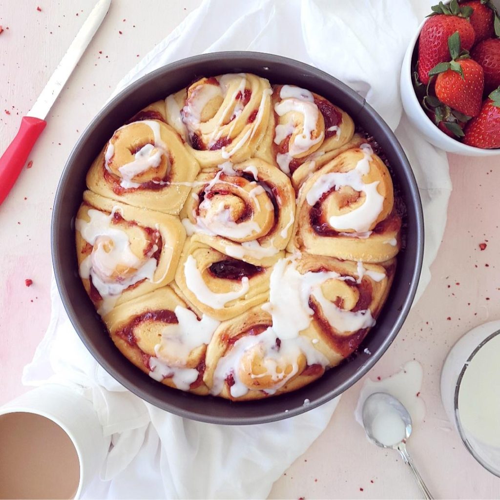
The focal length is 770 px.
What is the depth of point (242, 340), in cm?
49.4
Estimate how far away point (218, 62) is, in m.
0.503
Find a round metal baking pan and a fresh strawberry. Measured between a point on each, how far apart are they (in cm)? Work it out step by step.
Round metal baking pan: at (86, 307), depth ≈ 50.6 cm
Fresh strawberry: at (459, 80), depth ≈ 48.3 cm
Offset in the image plane ≈ 27.7 cm
Depth offset = 50.6 - 48.3 = 2.3 cm
Straight-line distance = √(offset in the image plane² + depth offset²) = √(27.7² + 2.3²) = 27.8 cm
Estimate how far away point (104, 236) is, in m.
0.499
